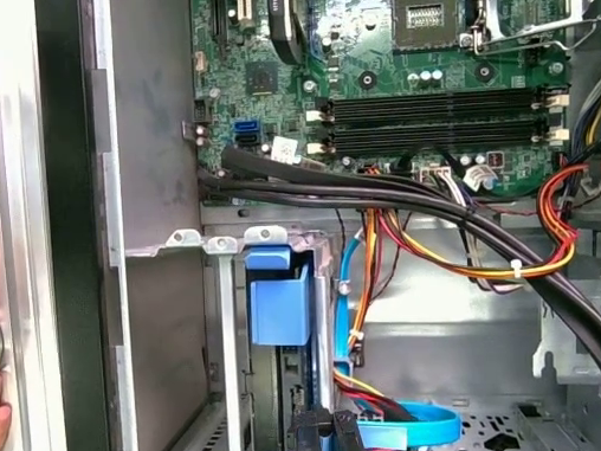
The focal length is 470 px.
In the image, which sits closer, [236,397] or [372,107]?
[236,397]

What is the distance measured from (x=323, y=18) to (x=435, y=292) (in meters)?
0.204

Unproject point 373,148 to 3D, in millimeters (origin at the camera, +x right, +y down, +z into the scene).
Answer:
(48, -51, 312)

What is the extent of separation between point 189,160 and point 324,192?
120 millimetres

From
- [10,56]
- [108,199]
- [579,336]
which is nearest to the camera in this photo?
[108,199]

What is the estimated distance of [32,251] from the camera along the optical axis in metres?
0.377

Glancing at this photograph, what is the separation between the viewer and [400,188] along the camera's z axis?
0.840 ft

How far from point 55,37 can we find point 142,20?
101 mm

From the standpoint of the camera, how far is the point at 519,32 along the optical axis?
28.9 centimetres

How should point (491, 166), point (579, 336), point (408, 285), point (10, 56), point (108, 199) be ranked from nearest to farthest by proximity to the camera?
point (108, 199) → point (579, 336) → point (491, 166) → point (408, 285) → point (10, 56)

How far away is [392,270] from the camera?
0.333 meters

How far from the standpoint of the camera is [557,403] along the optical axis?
316 millimetres

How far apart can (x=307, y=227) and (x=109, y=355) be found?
178 millimetres

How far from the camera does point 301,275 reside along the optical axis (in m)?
0.195

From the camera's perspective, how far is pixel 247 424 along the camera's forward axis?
0.641 feet

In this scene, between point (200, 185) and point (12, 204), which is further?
point (12, 204)

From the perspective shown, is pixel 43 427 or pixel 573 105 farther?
pixel 43 427

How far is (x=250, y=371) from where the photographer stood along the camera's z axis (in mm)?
193

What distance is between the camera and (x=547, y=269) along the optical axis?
0.732 feet

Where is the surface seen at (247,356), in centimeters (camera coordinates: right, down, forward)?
(-2.2, 5.4, 19.2)

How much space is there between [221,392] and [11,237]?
0.215 metres

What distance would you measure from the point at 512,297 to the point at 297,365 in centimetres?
19.9

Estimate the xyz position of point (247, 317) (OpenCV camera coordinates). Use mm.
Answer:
(-22, 38, 190)
